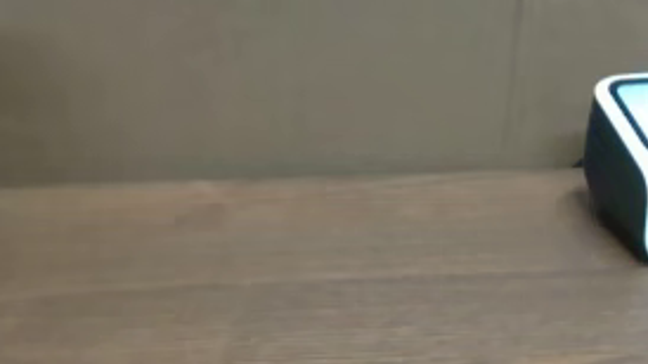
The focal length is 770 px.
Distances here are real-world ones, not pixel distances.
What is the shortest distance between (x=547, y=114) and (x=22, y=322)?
41.8cm

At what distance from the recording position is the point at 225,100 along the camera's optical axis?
60.9 centimetres

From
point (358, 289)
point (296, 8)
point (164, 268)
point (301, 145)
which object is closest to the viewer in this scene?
point (358, 289)

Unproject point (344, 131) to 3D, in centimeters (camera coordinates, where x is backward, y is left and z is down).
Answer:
(-62.1, -1.6, -3.9)

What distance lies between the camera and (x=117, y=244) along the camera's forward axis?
20.71 inches

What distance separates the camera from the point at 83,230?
0.546m

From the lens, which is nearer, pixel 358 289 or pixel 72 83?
pixel 358 289

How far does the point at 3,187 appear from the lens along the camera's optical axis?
62.1 cm

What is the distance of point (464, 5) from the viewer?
58.5 centimetres

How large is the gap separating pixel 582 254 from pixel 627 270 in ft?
0.103

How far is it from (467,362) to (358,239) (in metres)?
0.151

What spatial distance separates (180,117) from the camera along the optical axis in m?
0.613

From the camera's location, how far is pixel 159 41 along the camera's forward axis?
0.590 m

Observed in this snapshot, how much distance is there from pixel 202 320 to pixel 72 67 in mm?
258

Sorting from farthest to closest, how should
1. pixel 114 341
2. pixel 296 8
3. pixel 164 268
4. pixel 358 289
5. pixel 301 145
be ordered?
pixel 301 145 > pixel 296 8 > pixel 164 268 > pixel 358 289 > pixel 114 341

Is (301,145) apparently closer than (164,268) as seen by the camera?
No

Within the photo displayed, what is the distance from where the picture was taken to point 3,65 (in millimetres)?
595

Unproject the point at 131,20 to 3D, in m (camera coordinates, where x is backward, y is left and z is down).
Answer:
(-0.585, 0.142, -0.117)

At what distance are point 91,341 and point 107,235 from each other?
0.435 ft

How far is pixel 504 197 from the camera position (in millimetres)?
582

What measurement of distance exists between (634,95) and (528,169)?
127 millimetres

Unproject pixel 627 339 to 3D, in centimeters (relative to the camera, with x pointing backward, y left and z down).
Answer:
(-41.2, -16.7, 8.6)

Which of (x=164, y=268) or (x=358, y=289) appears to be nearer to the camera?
(x=358, y=289)
